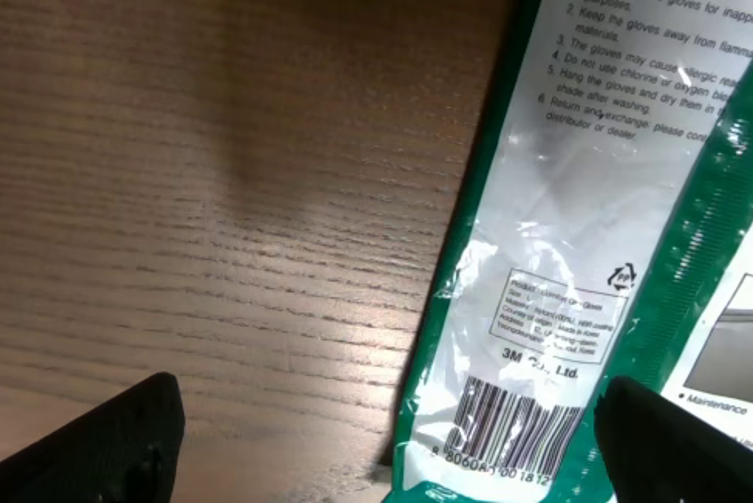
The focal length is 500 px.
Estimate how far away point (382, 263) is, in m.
0.148
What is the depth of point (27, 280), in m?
0.147
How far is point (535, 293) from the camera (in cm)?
13.9
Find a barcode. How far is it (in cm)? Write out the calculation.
Position in the image: (512, 434)
Edges: (456, 414), (565, 445)
Span in pixels = sqrt((565 - 456)^2 + (445 - 414)^2) = 113 px
Physical span ≈ 3.5 cm
Depth = focal length * physical span / span in pixels = 500 * 3.5 / 113 = 15.5 cm
